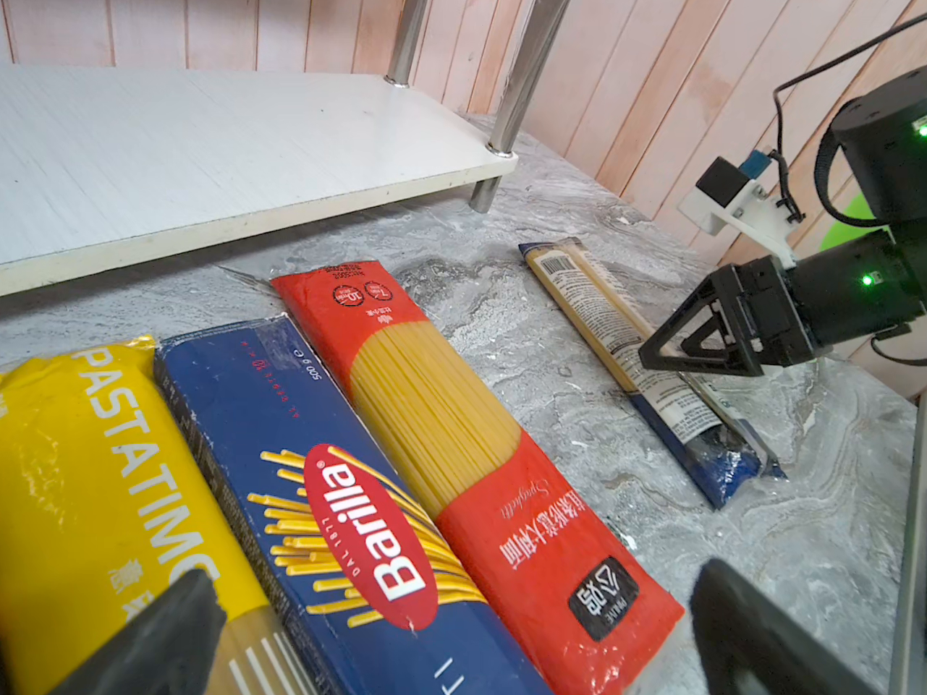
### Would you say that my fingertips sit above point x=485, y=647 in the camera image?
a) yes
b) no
a

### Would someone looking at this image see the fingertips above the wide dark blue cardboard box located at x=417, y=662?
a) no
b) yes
b

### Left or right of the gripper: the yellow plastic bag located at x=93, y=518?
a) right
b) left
b

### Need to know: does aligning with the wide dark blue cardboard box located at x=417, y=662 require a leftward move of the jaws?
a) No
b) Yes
b

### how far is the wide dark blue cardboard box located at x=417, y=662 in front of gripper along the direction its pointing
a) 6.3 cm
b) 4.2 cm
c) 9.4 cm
b

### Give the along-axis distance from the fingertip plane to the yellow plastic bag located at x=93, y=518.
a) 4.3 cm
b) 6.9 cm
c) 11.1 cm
b

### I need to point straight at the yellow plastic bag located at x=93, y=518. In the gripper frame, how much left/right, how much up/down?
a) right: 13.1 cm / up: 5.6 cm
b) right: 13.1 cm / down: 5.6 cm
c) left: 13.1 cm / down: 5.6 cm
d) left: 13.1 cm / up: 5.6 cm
c

